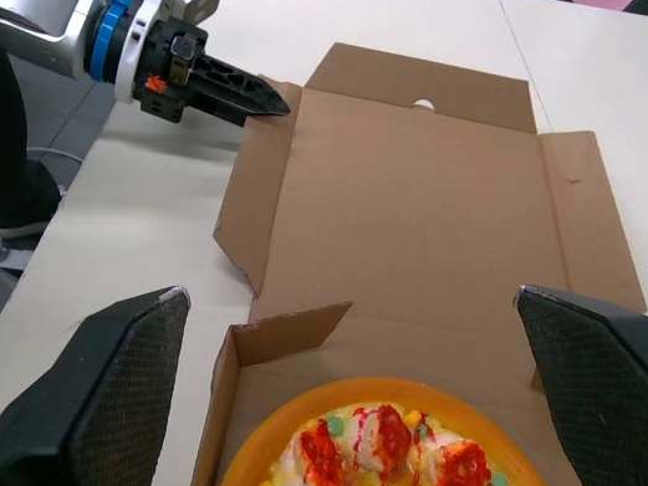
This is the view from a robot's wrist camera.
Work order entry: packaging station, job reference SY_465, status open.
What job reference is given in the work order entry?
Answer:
The job reference is SY_465.
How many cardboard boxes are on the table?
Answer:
Just one
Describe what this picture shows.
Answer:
An open cardboard box holding a toy-like pizza sits on a white table, with a robot arm's black gripper at one flap and two dark gripper fingers in the foreground.
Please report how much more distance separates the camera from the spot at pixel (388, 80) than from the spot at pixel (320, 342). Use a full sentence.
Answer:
The distance from the camera to the spot at pixel (388, 80) minus the distance to the spot at pixel (320, 342) comes out to 17.4 centimeters.
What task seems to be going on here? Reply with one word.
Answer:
Packing
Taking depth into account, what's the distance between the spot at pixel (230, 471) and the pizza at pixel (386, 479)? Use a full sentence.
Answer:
The actual distance between the spot at pixel (230, 471) and the pizza at pixel (386, 479) is close to 6.8 centimeters.
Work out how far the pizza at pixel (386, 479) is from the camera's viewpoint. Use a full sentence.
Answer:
The distance between the lens and the pizza at pixel (386, 479) is 21.0 centimeters.
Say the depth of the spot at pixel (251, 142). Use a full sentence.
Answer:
Looking through the camera, the spot at pixel (251, 142) is about 33.9 centimeters away.
